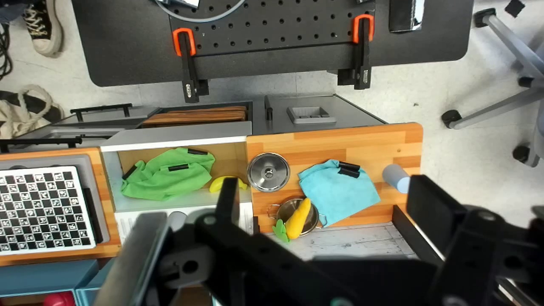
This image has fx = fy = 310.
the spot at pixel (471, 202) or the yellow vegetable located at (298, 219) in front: the yellow vegetable located at (298, 219)
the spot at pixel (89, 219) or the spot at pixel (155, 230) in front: the spot at pixel (155, 230)
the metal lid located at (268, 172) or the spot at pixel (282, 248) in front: the spot at pixel (282, 248)
